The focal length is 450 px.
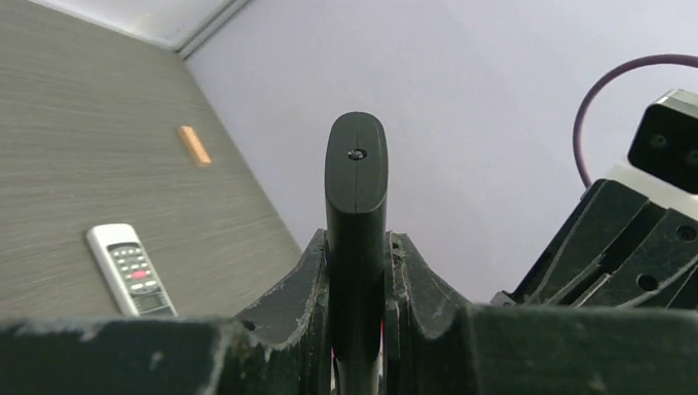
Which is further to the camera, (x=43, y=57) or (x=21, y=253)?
(x=43, y=57)

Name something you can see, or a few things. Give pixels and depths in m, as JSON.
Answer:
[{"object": "orange block", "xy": [194, 145], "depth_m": 0.762}, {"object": "grey remote", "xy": [132, 268], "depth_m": 0.501}, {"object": "black remote", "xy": [356, 158], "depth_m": 0.101}]

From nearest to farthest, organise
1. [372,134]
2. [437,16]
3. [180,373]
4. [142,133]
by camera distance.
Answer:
[180,373] → [372,134] → [142,133] → [437,16]

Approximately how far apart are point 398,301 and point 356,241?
1.6 cm

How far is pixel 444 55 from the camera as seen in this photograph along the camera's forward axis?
0.816 m

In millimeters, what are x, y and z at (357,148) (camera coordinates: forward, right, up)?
(102, 2, 11)

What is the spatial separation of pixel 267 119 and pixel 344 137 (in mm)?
857

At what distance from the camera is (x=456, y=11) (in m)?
0.805

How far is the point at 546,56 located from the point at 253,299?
0.642 meters

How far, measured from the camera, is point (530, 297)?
0.757ft

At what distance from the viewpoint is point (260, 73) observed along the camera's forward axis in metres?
0.933

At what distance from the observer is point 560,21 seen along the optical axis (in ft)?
2.463

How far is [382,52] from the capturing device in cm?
85.2

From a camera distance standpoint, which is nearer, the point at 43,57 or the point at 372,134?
the point at 372,134

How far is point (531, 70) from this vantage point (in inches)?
30.33

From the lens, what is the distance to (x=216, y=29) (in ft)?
3.125

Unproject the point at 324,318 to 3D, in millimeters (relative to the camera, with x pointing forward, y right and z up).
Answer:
(79, -4, -21)

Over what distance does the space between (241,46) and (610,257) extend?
0.890m
